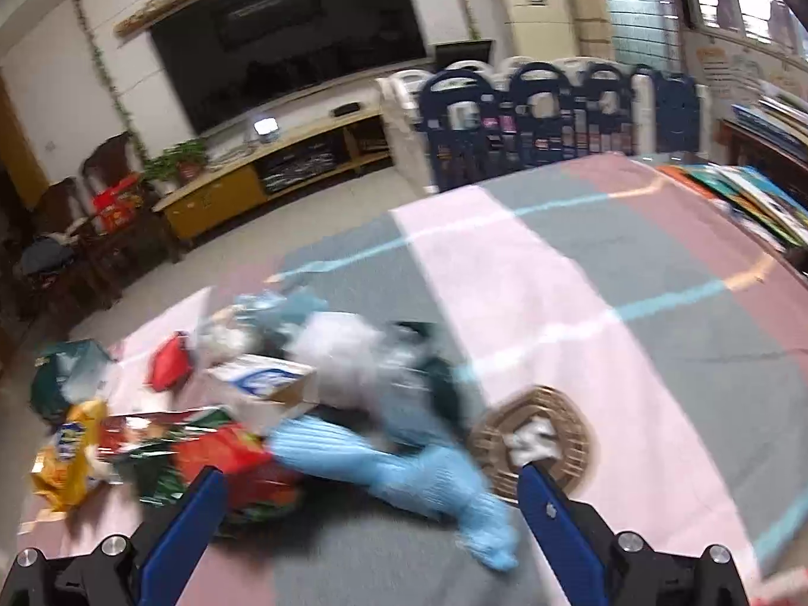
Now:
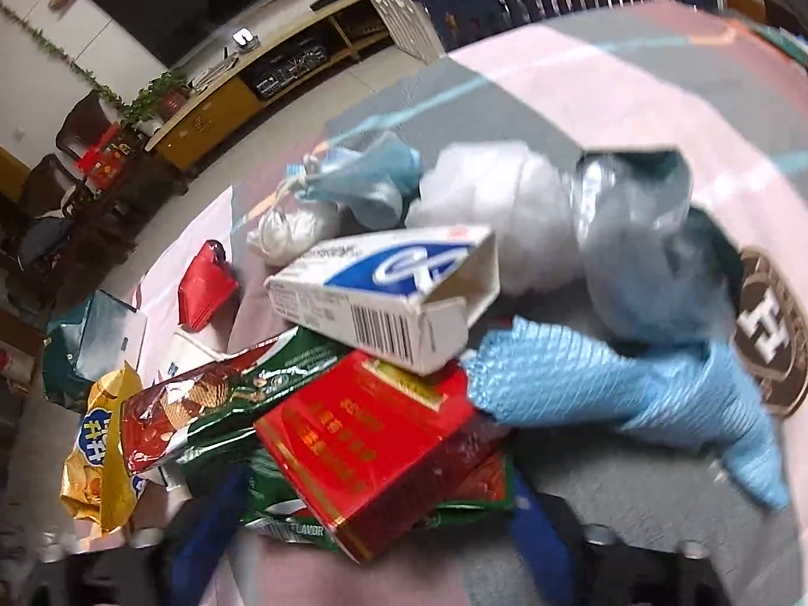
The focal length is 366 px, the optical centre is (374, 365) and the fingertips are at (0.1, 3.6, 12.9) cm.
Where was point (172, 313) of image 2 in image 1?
[143, 374]
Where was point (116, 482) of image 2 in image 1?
[78, 472]
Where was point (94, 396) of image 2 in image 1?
[73, 414]
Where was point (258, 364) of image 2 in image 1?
[186, 421]
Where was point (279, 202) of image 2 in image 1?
[226, 319]
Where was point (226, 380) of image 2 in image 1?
[166, 425]
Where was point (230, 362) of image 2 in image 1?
[172, 415]
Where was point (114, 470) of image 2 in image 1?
[78, 464]
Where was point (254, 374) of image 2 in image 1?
[182, 426]
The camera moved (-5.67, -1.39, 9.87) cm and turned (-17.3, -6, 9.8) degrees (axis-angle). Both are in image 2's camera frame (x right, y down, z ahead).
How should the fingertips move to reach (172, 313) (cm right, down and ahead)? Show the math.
Same point in image 1: (143, 374)
Lens distortion: too large to triangulate
Estimated depth ~ 29.2 cm
Right of the camera ~ -18.3 cm
Down from the camera ~ -4.6 cm
From the fingertips = (right, down, depth) - fingertips = (-18.3, -4.6, 29.2) - (0.1, 3.6, 12.9) = (-18.4, -8.2, 16.3) cm
Would the fingertips close on that exact spot? no
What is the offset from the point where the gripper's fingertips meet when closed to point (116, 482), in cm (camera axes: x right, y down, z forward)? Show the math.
Same point in image 1: (78, 472)
Lens distortion: too large to triangulate
Estimated depth ~ 18.2 cm
Right of the camera ~ -16.5 cm
Down from the camera ~ 7.5 cm
From the fingertips = (right, down, depth) - fingertips = (-16.5, 7.5, 18.2) - (0.1, 3.6, 12.9) = (-16.6, 3.9, 5.3) cm
Would the fingertips close on that exact spot? no
